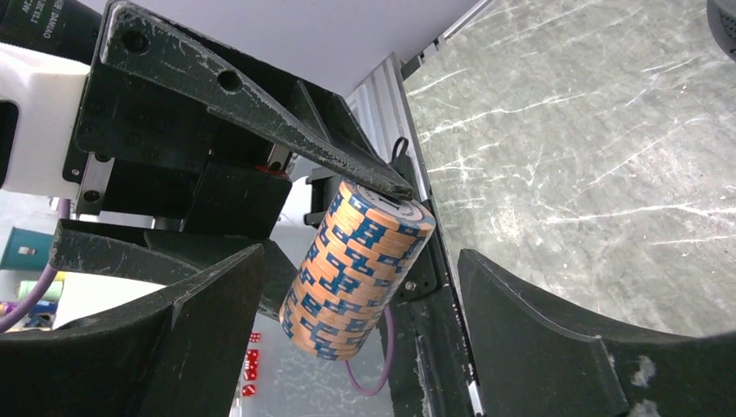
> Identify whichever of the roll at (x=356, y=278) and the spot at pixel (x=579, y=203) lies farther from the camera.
spot at pixel (x=579, y=203)
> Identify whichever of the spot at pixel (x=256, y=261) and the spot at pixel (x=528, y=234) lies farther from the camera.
spot at pixel (x=528, y=234)
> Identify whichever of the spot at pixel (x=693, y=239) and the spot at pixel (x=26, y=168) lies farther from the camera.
spot at pixel (x=693, y=239)
